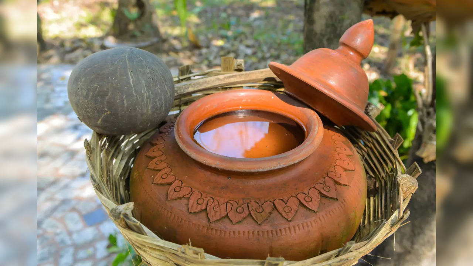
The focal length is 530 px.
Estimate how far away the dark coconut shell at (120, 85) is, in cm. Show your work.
Edges: (67, 91), (174, 91)
Actual size ≈ 13.5 cm
Size in pixels = 174 - 67 = 107 px
Depth = focal length · actual size / size in pixels = 530 · 13.5 / 107 = 66.9 cm
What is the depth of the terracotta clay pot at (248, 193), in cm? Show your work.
Edges: (130, 174), (366, 175)
Actual size ≈ 26.9 cm
Size in pixels = √((366 - 130)² + (175 - 174)²) = 236 px
Depth = focal length · actual size / size in pixels = 530 · 26.9 / 236 = 60.4 cm
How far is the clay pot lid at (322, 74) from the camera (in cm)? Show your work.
Edges: (367, 19), (367, 131)
Actual size ≈ 14.8 cm
Size in pixels = 131 - 19 = 112 px
Depth = focal length · actual size / size in pixels = 530 · 14.8 / 112 = 70.0 cm
